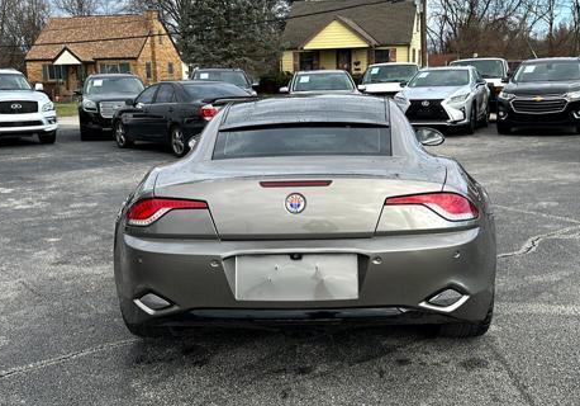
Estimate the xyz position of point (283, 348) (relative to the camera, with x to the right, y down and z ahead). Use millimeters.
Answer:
(-38, 803, 3869)

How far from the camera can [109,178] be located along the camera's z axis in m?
11.0

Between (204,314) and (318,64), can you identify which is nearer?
(204,314)

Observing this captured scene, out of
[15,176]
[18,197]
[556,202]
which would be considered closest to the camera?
[556,202]

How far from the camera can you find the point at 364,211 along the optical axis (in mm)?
3136

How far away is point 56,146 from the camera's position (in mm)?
16420

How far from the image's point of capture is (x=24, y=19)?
2926 inches

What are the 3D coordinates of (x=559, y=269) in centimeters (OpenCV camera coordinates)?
(204, 50, 525)

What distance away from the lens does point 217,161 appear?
3703mm

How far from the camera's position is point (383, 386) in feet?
11.0

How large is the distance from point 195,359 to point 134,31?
5223cm

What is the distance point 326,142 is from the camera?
3.93m

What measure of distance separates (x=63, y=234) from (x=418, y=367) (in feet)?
15.0

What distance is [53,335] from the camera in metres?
4.20

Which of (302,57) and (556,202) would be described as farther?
(302,57)

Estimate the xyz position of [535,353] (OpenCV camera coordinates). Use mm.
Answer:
(1302, 798, 3685)

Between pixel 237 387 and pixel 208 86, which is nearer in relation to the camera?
pixel 237 387

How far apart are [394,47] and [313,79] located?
1184 inches

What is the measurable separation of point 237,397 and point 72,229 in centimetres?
449

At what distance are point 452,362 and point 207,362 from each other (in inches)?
50.7

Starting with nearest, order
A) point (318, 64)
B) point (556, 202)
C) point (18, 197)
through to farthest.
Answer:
point (556, 202)
point (18, 197)
point (318, 64)

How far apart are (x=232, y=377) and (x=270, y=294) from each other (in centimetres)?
65

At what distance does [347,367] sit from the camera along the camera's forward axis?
3.57 meters
